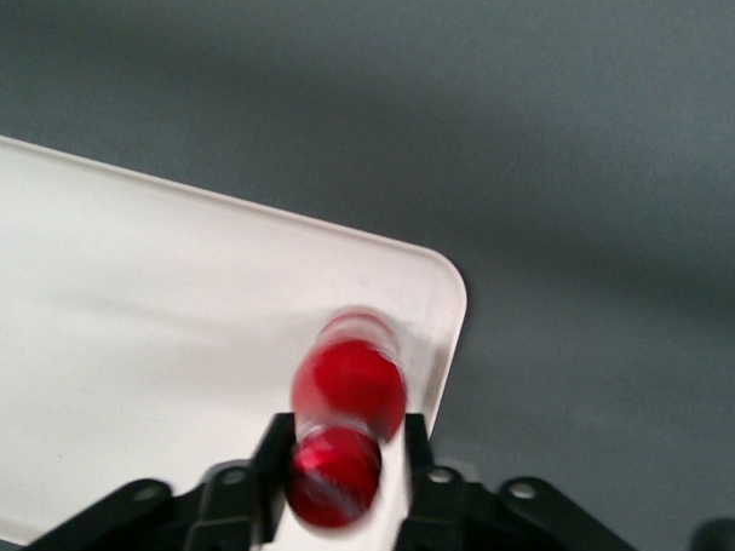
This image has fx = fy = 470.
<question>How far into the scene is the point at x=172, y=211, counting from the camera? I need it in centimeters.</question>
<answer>31.0</answer>
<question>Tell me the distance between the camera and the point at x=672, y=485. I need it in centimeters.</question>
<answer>30.6</answer>
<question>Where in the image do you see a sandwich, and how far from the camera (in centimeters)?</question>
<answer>Not in view.</answer>
